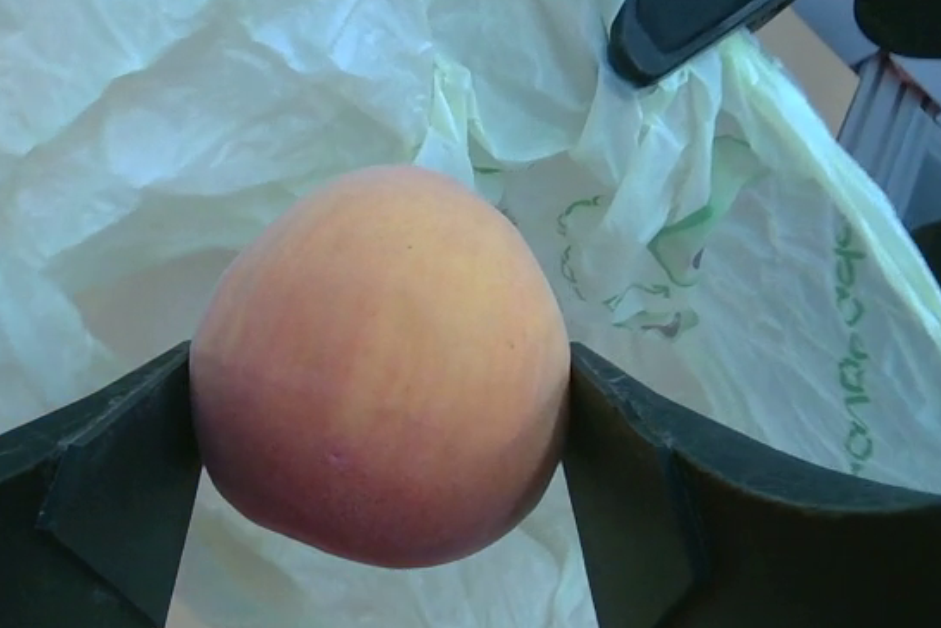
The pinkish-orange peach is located 39 millimetres from the end effector's fingertips.
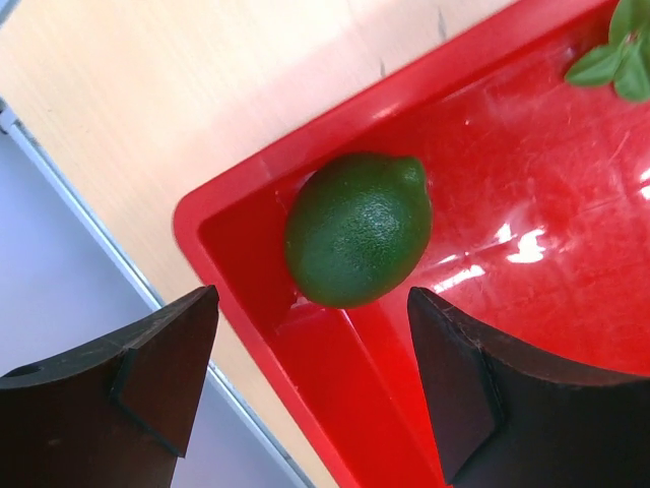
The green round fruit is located 37 millimetres from the end effector's fingertips.
